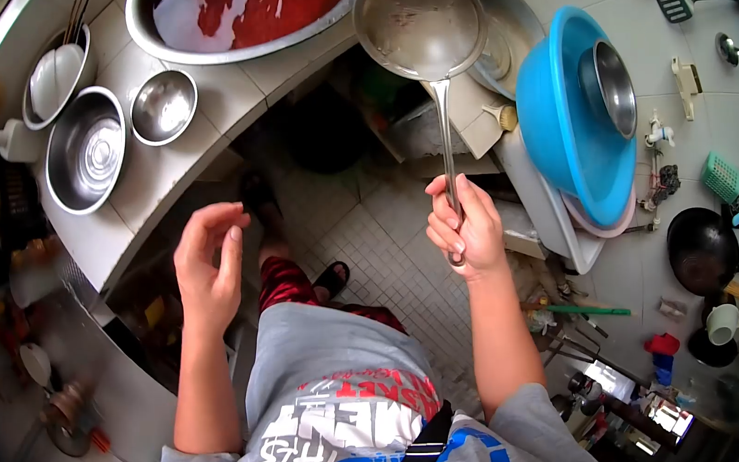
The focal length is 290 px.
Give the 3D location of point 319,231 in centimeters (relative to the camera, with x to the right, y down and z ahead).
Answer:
(-20.9, 0.2, 119.6)

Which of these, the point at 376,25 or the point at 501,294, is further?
the point at 501,294

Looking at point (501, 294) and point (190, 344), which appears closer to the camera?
point (190, 344)

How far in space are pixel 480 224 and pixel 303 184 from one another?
94.3cm

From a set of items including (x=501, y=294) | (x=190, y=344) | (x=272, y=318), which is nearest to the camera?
(x=190, y=344)

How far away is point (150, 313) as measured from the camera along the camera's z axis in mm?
622

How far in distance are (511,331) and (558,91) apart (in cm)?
33.0

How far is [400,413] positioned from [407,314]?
113.6 centimetres

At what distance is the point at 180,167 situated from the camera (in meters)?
0.401

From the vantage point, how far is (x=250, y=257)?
1.152 m

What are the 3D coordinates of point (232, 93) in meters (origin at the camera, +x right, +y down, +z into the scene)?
(-0.233, -0.236, 0.408)

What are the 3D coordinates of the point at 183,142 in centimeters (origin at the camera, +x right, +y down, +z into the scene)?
(-31.3, -14.9, 39.4)

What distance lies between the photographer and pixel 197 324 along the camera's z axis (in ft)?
0.767

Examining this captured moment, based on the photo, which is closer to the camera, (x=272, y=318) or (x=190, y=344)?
(x=190, y=344)

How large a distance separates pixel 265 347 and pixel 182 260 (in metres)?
0.307

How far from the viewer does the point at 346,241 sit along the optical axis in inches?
48.95

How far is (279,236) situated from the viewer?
113.5 cm

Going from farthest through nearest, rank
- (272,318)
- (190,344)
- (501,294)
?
(272,318) → (501,294) → (190,344)

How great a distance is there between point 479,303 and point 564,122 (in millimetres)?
277

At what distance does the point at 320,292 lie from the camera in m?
1.148

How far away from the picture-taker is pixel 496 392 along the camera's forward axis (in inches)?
12.87

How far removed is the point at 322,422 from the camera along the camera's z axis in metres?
0.263

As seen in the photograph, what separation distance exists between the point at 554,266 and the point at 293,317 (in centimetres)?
136.1
